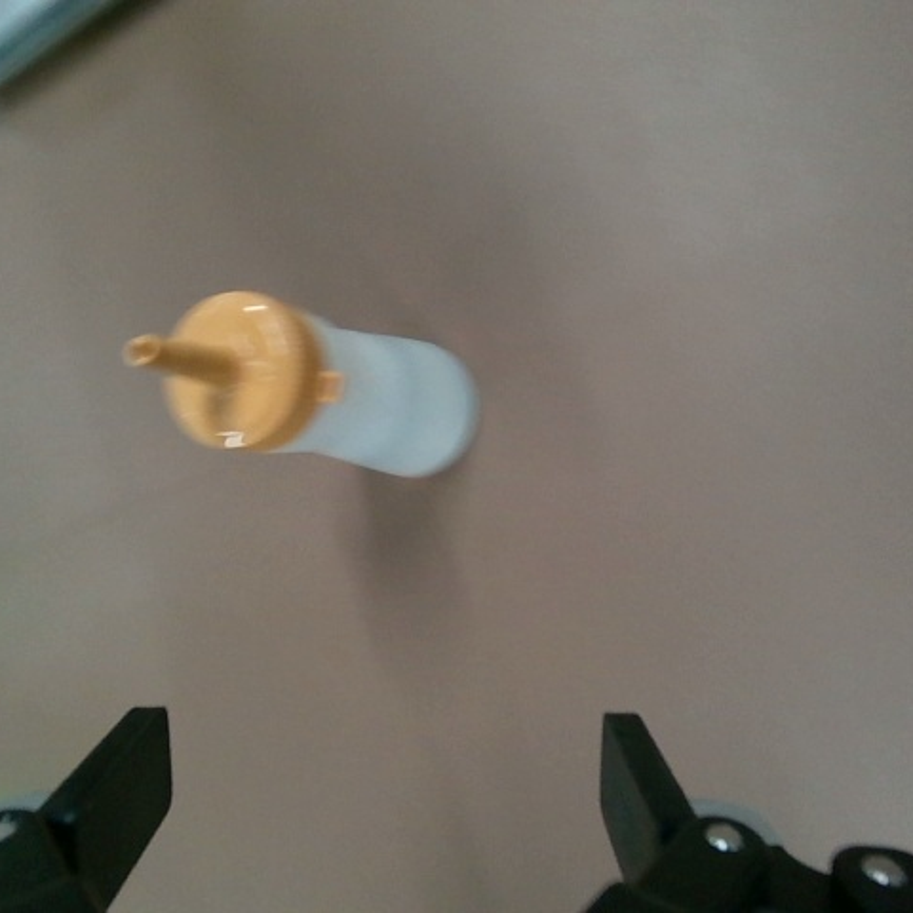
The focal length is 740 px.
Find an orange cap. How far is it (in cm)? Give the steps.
Location: (248, 381)
Edges: (191, 309), (294, 436)
Apparent span = √((294 − 191)² + (436 − 309)²) = 164 px
Actual span ≈ 5.9 cm
Depth = focal length × actual span ÷ apparent span = 740 × 5.9 ÷ 164 = 26.6 cm
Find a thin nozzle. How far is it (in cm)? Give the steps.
Location: (193, 360)
Edges: (127, 345), (236, 371)
Apparent span = √((236 − 127)² + (371 − 345)²) = 112 px
Actual span ≈ 3.6 cm
Depth = focal length × actual span ÷ apparent span = 740 × 3.6 ÷ 112 = 23.8 cm
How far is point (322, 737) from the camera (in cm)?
40.1
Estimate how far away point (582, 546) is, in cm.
35.3
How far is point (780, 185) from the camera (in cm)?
32.6
